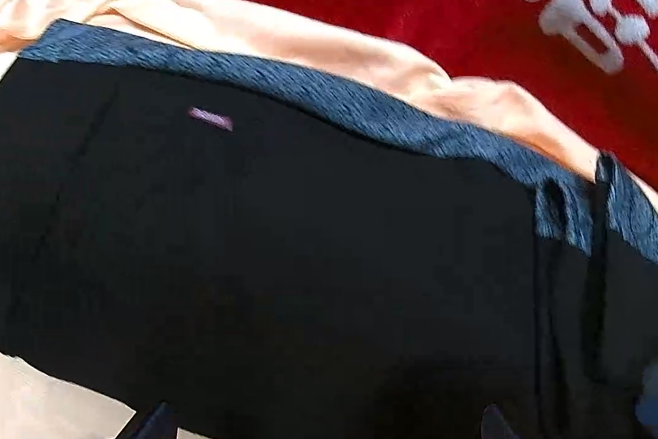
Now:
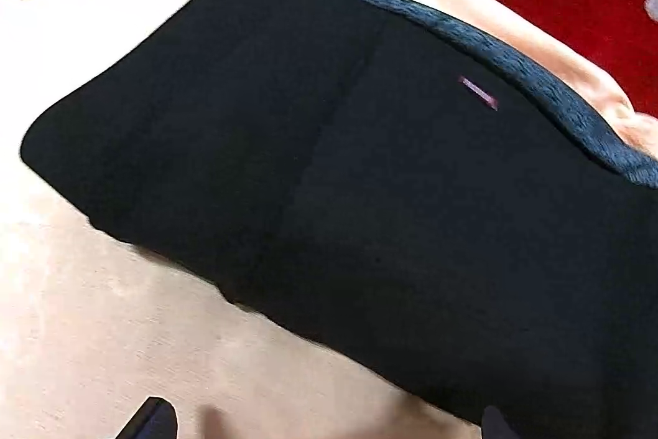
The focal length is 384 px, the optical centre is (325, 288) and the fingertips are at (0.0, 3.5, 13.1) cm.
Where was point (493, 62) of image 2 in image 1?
[230, 80]
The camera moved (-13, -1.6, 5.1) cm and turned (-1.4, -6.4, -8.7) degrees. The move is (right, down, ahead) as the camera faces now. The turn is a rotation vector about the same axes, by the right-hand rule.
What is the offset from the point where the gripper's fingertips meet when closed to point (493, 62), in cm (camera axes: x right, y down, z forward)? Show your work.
In image 1: (230, 80)
Lens distortion: too large to triangulate
Depth ≈ 16.2 cm
Right of the camera ≈ 8.8 cm
Down from the camera ≈ -11.9 cm
From the fingertips = (right, down, depth) − fingertips = (8.8, -11.9, 16.2) − (0.0, 3.5, 13.1) = (8.8, -15.4, 3.1) cm
Would closing now pinch that exact spot? no
